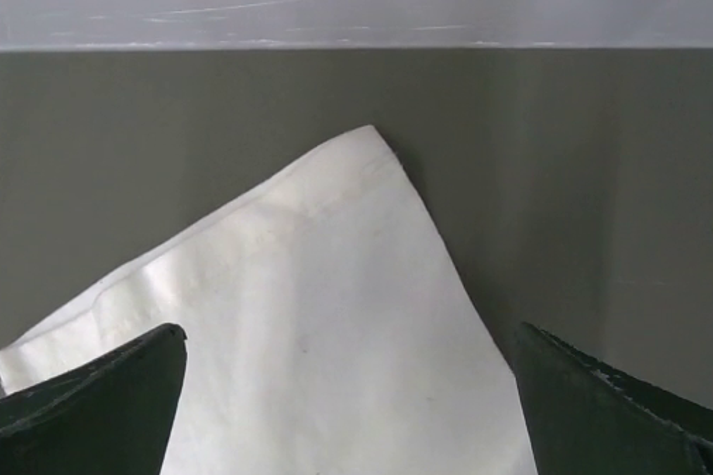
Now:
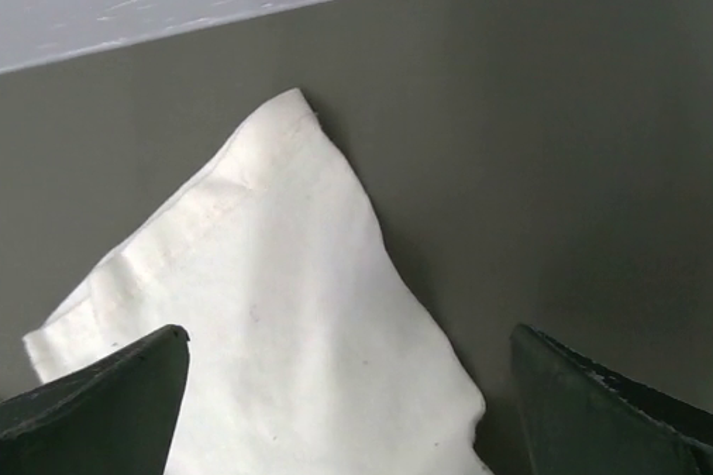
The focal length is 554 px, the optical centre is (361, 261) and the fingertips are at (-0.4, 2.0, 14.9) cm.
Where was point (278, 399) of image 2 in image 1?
[324, 434]
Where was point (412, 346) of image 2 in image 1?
[480, 385]
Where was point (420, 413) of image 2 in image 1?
[484, 450]
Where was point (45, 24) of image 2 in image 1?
[83, 13]
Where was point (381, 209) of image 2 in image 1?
[453, 251]
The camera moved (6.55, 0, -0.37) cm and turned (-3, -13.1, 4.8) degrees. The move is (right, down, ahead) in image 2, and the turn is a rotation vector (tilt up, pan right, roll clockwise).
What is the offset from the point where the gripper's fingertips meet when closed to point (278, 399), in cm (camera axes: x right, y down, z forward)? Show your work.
Same point in image 1: (324, 434)
Lens distortion: small
Without the rotation = (324, 434) rotated by (3, 13.1, -4.8) degrees = (465, 402)
Shift in x = 465 − 278 = 187 px
Pixels from centre = 465 − 361 = 104 px
Depth = (focal length × move right − pixels from centre × move ahead) ÷ shift = (554 × 6.55 − 104 × (-0.37)) ÷ 187 = (3628.7 − (-38.48)) ÷ 187 = 3667.18 ÷ 187 = 19.6 cm
Right of the camera = (x − centre x) × depth ÷ focal length = (278 − 361) × 19.6 ÷ 554 = -2.9 cm
Down from the camera = (y − centre y) × depth ÷ focal length = (399 − 261) × 19.6 ÷ 554 = 4.9 cm
Offset = (right, down, depth) − fingertips = (-2.9, 4.9, 19.6) − (-0.4, 2.0, 14.9) = (-2.5, 2.9, 4.7) cm
Would closing now pinch that exact spot? no
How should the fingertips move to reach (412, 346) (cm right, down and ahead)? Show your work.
Same point in image 1: (480, 385)
Lens distortion: small
Without the rotation = (480, 385) rotated by (3, 13.1, -4.8) degrees = (630, 347)
Shift in x = 630 − 412 = 218 px
Pixels from centre = 630 − 361 = 269 px
Depth = (focal length × move right − pixels from centre × move ahead) ÷ shift = (554 × 6.55 − 269 × (-0.37)) ÷ 218 = (3628.7 − (-99.53)) ÷ 218 = 3728.23 ÷ 218 = 17.1 cm
Right of the camera = (x − centre x) × depth ÷ focal length = (412 − 361) × 17.1 ÷ 554 = 1.6 cm
Down from the camera = (y − centre y) × depth ÷ focal length = (346 − 261) × 17.1 ÷ 554 = 2.6 cm
Offset = (right, down, depth) − fingertips = (1.6, 2.6, 17.1) − (-0.4, 2.0, 14.9) = (2.0, 0.6, 2.2) cm
Would closing now pinch that exact spot? no
